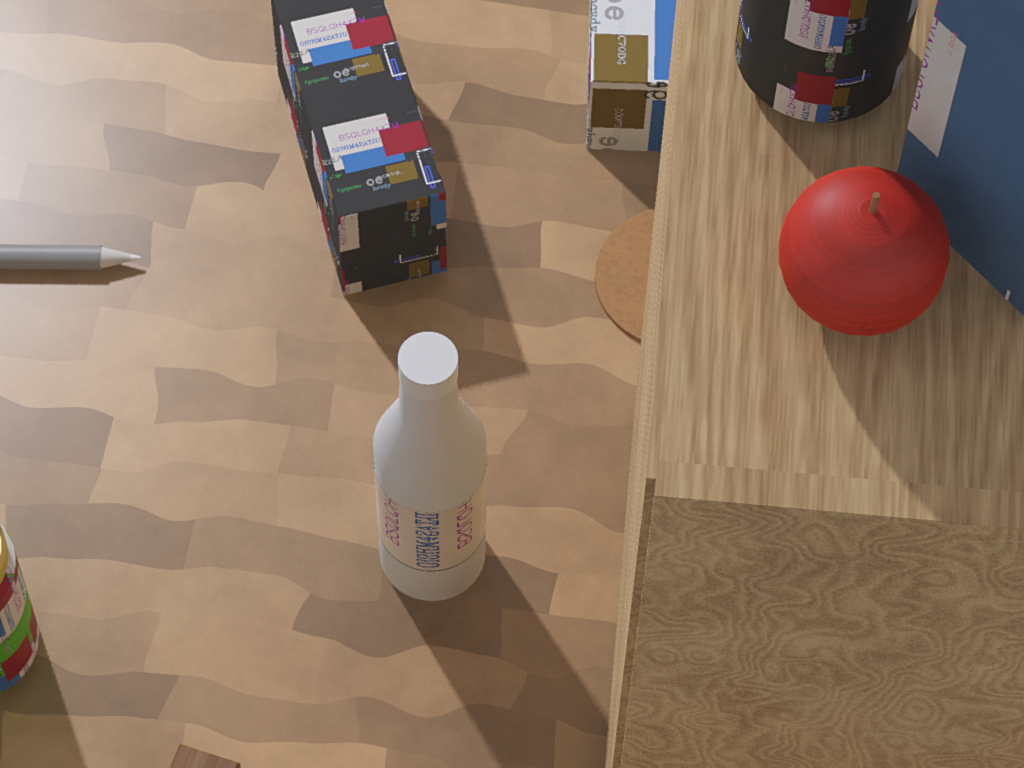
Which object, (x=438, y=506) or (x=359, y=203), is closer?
(x=438, y=506)

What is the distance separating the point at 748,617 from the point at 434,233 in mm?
652

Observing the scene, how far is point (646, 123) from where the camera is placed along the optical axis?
1.82 m

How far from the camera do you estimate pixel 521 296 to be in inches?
70.88

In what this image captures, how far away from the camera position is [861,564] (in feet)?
3.61

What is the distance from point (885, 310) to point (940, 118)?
7.1 centimetres

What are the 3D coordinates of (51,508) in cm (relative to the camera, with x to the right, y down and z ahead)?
(-26.3, 7.1, 173.0)

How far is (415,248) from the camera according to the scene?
5.820 feet

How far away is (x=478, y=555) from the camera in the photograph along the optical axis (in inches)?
66.49

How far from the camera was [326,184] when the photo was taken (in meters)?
1.74

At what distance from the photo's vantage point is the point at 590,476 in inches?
68.68

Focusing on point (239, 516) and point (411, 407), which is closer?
point (411, 407)

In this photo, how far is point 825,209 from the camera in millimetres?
1063

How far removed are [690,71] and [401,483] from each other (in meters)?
0.48

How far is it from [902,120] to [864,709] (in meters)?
0.24

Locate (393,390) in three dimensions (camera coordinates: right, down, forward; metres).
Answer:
(-0.069, 0.004, 1.769)

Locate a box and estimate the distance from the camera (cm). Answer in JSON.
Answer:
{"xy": [361, 140], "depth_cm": 174.5}

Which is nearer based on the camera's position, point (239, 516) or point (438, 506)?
point (438, 506)
